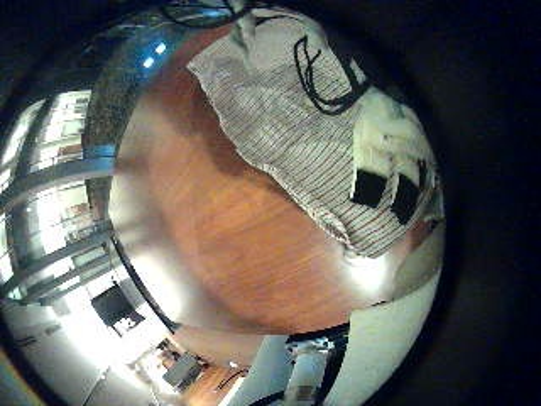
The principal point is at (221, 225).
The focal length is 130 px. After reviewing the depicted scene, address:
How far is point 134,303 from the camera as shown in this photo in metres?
1.294

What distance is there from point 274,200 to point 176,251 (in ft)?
0.706

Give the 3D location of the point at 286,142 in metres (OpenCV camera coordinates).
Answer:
(0.062, -0.077, 0.097)

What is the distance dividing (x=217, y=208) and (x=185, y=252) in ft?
0.406

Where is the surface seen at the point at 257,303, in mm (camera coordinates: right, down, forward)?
(63, 132, 187)

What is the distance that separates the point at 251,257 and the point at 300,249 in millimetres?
65

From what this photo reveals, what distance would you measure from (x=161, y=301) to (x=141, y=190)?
1.477 feet

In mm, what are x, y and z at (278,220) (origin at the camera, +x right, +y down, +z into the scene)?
(66, -5, 136)

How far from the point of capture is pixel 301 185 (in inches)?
4.04

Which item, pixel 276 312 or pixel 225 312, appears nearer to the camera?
pixel 276 312

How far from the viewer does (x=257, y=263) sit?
165mm

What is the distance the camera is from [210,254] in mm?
207

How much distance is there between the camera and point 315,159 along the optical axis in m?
0.088

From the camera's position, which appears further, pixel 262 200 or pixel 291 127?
pixel 262 200

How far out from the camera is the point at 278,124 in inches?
3.69

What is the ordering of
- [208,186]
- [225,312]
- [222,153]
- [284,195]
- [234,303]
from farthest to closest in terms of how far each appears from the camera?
1. [225,312]
2. [234,303]
3. [208,186]
4. [222,153]
5. [284,195]

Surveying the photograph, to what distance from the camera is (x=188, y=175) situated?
0.183 meters

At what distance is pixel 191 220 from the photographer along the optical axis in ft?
0.679

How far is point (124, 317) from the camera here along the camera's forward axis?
326.4cm

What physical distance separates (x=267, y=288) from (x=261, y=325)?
10.8 cm

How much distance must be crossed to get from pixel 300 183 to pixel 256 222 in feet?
0.220

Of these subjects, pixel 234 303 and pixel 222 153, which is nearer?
pixel 222 153

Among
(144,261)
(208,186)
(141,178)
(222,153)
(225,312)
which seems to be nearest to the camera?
(222,153)
